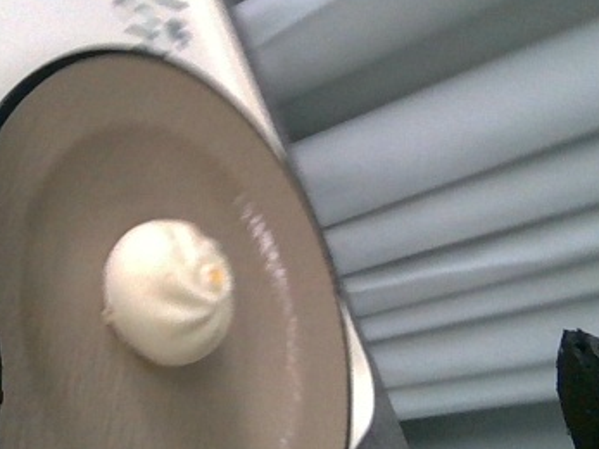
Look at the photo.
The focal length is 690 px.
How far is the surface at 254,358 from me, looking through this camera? That's 32.6 centimeters.
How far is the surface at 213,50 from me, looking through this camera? That's 41.5 centimeters.
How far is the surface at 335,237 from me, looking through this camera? That's 48.1 centimeters.
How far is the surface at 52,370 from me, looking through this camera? That's 22.1 centimeters.
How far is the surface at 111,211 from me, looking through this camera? That's 27.0 centimeters.
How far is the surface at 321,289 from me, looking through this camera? That's 36.1 centimeters.
